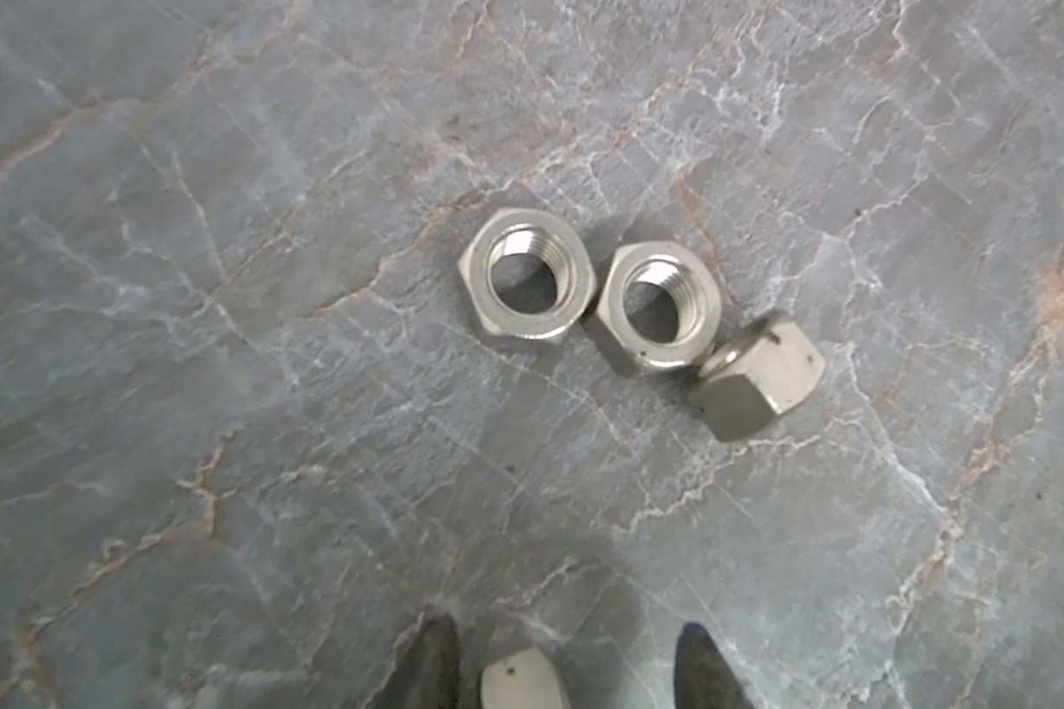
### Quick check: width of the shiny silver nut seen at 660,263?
0.02 metres

